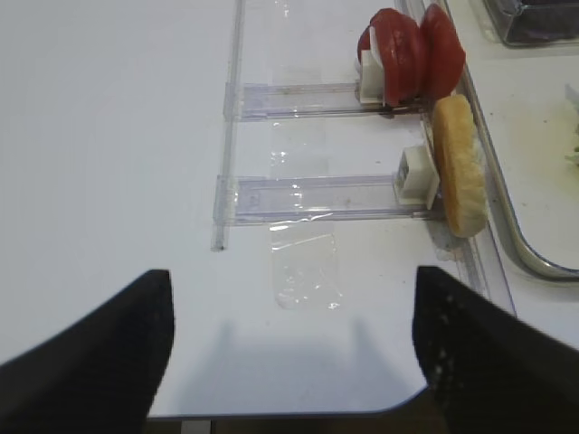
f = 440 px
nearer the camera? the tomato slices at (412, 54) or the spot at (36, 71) the tomato slices at (412, 54)
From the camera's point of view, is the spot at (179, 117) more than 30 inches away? no
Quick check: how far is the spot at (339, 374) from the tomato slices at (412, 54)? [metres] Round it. 0.23 metres
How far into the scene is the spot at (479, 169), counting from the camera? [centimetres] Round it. 23 centimetres
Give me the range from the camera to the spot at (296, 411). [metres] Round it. 0.25 metres
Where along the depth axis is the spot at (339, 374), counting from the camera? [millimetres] 260 millimetres
